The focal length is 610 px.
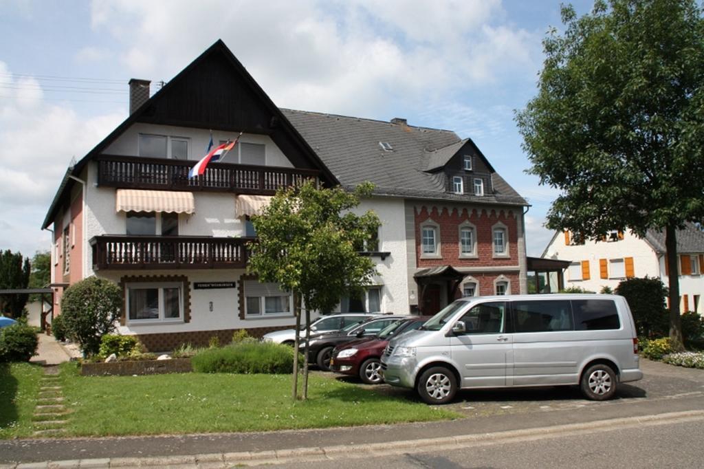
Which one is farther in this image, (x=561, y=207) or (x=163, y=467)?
(x=561, y=207)

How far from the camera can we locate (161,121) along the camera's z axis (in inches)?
867

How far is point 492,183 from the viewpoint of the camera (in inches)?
1261

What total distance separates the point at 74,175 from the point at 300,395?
47.4ft

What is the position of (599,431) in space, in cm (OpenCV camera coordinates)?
(377, 301, 934)

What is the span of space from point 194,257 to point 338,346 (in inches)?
333

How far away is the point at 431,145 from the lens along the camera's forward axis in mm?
33844

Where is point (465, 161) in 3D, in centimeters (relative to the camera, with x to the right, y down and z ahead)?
(559, -362, 3025)

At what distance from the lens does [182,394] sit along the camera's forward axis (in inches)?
459

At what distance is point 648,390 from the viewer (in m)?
13.0

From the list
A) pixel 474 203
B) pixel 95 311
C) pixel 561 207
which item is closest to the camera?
pixel 95 311

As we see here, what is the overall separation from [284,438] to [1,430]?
13.4 ft

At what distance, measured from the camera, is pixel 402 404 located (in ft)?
35.5

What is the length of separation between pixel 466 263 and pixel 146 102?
1607 centimetres

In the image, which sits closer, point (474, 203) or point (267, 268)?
point (267, 268)

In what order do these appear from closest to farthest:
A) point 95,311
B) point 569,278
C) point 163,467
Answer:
point 163,467 → point 95,311 → point 569,278

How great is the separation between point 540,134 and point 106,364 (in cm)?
1449

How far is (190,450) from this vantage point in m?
7.99

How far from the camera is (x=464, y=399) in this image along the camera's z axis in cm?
1180

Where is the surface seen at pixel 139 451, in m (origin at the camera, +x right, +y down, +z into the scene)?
(-2.76, 2.81, 7.93)

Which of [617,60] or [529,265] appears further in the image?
[529,265]

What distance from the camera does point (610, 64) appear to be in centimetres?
1808

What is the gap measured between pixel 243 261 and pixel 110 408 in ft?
39.6
